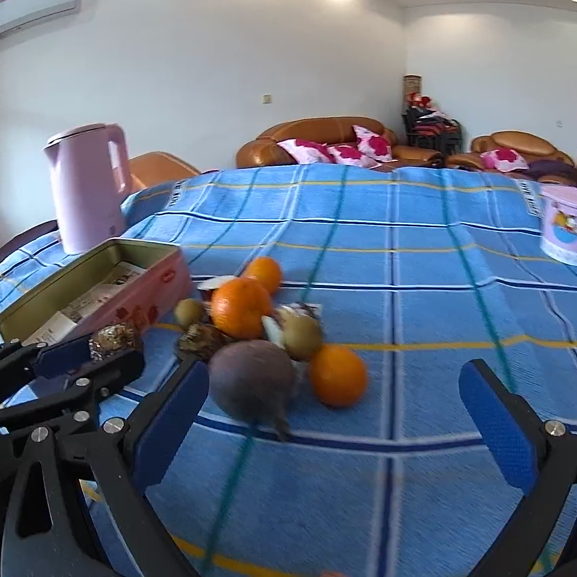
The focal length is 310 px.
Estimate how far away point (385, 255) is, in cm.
33.4
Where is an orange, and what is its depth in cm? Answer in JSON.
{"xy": [338, 373], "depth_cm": 16.4}
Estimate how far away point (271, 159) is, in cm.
234.3
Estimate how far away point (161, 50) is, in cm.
165.0
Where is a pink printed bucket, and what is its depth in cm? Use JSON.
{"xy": [573, 220], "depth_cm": 28.0}
